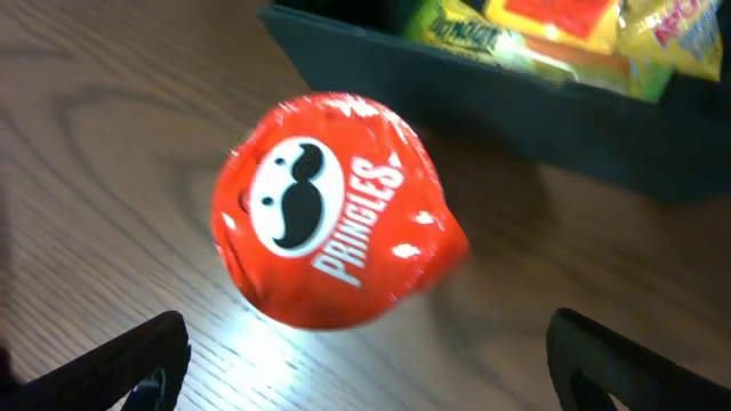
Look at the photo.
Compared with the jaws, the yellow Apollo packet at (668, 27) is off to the right.
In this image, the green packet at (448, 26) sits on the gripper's right.
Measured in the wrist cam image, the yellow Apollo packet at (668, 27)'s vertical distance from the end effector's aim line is 7.5 cm up.
